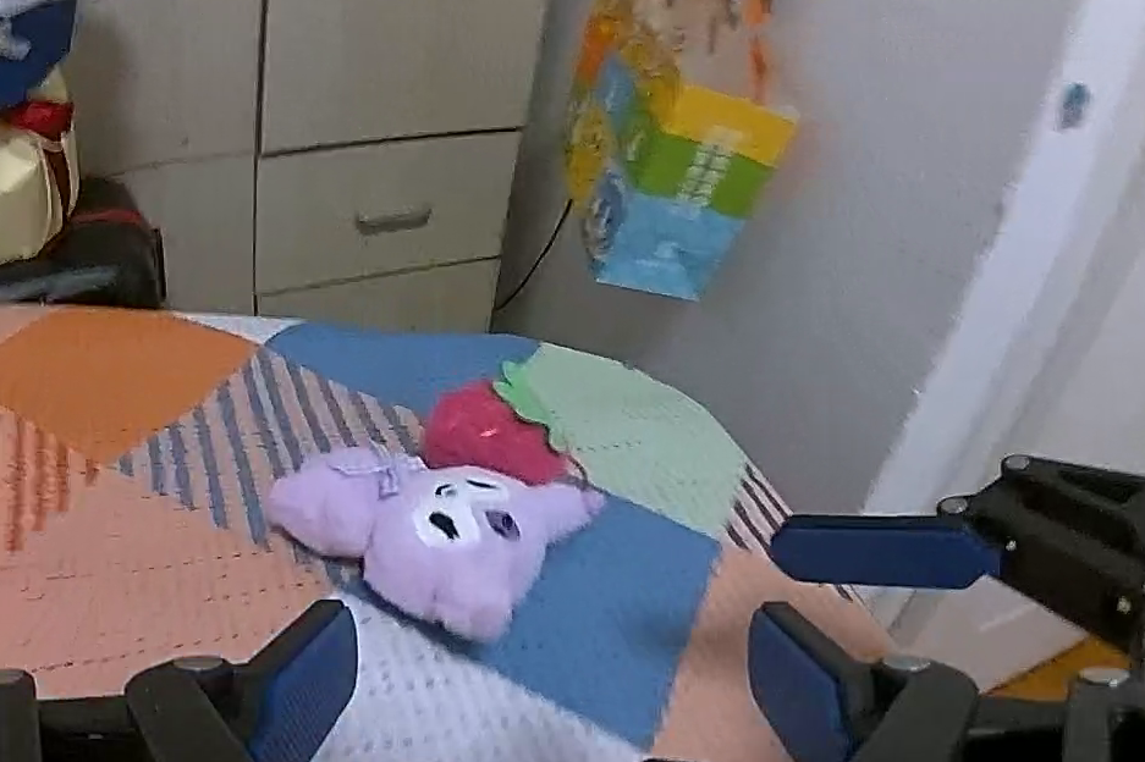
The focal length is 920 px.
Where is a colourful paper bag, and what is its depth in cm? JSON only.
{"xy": [676, 178], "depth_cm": 70.5}
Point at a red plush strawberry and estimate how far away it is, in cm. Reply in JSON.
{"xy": [489, 425], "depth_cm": 36.6}
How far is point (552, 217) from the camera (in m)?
1.16
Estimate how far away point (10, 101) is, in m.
0.57
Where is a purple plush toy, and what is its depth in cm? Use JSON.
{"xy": [434, 535], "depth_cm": 30.4}
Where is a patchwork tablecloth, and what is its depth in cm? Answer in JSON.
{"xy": [143, 533], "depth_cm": 32.5}
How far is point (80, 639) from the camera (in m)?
0.28
